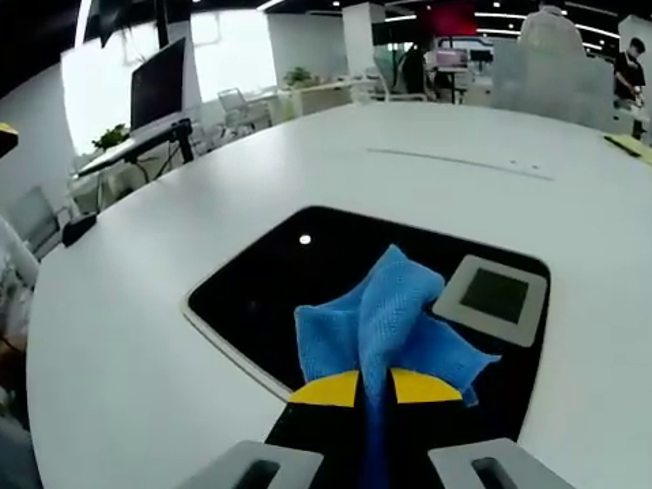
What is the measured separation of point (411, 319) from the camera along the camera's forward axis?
0.120 m

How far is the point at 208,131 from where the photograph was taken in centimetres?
410.6

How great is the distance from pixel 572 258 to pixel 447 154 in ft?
0.865

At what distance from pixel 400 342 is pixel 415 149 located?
1.235 ft

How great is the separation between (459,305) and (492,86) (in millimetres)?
959

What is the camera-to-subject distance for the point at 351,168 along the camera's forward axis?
384mm

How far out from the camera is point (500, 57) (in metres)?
0.694

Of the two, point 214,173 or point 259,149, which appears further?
point 259,149

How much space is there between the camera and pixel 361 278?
188 mm

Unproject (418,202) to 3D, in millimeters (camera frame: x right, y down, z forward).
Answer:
(91, -42, 273)

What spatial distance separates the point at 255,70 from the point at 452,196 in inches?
215.55

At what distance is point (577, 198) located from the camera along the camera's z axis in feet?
0.762

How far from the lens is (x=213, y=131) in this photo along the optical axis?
4.149 metres

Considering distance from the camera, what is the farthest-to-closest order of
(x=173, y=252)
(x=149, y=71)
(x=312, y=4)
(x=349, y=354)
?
(x=312, y=4)
(x=149, y=71)
(x=173, y=252)
(x=349, y=354)

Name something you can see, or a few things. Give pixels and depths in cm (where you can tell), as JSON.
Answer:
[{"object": "monitor", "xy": [159, 82], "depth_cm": 63.5}, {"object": "mirror", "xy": [268, 279]}, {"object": "blue cloth", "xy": [377, 307], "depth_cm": 12.7}]

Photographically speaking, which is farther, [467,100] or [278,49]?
[278,49]

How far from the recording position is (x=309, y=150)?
502 millimetres

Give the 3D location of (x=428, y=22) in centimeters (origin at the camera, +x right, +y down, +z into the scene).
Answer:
(90.9, -218.3, 205.1)
